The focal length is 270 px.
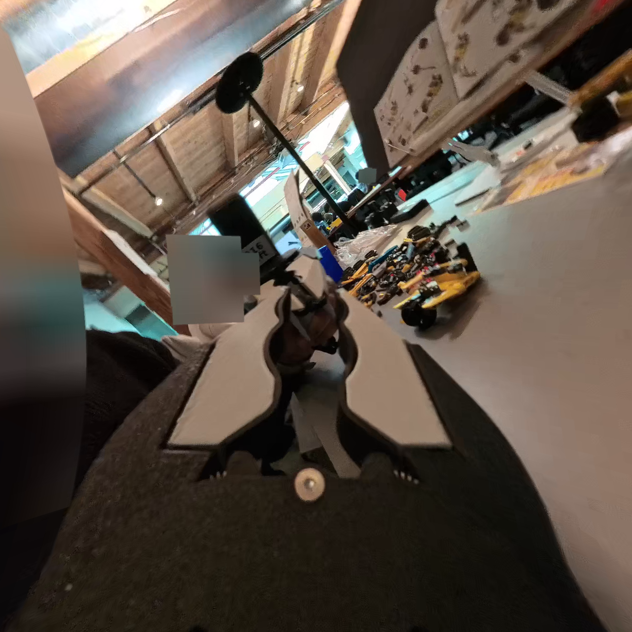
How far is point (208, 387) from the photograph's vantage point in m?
0.077

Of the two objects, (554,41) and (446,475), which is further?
(554,41)

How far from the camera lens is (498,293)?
24.5 centimetres

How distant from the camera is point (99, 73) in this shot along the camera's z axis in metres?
2.012

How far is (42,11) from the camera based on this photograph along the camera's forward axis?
1.421m

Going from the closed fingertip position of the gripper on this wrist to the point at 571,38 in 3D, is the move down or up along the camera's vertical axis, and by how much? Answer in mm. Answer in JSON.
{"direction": "up", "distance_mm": 301}

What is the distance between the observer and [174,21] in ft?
6.937

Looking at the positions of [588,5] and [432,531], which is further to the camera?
[588,5]

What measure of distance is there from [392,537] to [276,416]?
0.036 m

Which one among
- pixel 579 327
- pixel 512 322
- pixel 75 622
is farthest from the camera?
pixel 512 322

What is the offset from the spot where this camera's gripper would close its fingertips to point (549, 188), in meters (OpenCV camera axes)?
(0.288, -0.143, 0.174)

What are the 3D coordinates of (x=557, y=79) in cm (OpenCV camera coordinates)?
(130.7, -128.2, 143.7)

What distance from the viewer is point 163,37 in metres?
2.107

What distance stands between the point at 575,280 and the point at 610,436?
0.411ft

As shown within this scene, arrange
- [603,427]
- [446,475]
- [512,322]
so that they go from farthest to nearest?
[512,322] → [603,427] → [446,475]

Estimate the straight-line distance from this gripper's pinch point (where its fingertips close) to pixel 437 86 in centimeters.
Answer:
48.2

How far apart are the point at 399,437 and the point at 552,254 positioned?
26.6 centimetres

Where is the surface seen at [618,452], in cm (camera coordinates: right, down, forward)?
(12.8, 5.8, 11.2)

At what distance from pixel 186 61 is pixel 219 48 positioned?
1.027 ft

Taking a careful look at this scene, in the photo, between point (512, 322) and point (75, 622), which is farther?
point (512, 322)

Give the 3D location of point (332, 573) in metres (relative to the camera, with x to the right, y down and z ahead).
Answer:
(0.003, 0.040, 0.041)

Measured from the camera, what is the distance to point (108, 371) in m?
0.322

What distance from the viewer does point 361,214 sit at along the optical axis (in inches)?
133.17

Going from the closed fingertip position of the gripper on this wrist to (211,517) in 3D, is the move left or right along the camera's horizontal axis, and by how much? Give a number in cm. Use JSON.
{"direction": "left", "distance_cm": 1.9}

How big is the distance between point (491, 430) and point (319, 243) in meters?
1.184

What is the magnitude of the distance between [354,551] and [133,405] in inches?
14.02

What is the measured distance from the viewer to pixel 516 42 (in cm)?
31.6
